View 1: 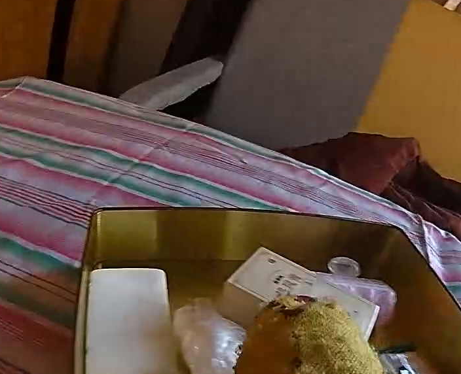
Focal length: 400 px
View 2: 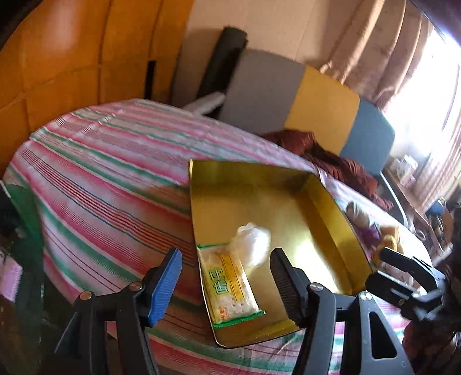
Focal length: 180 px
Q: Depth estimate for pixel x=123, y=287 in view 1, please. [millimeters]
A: approximately 269mm
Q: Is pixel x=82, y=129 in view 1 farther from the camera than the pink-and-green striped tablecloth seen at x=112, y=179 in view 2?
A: yes
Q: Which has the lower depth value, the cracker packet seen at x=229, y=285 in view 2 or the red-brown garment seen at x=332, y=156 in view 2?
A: the cracker packet
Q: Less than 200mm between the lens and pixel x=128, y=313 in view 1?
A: no
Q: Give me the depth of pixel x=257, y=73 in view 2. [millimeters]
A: approximately 874mm
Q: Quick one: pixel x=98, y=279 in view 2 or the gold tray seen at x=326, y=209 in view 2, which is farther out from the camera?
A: the gold tray seen at x=326, y=209 in view 2
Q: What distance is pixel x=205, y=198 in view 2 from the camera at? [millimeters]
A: approximately 307mm
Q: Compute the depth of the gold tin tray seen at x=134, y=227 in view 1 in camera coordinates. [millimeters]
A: approximately 306mm
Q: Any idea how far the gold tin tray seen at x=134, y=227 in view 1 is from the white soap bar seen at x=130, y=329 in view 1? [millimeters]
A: approximately 89mm
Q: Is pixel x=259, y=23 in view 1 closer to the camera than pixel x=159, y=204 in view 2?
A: no
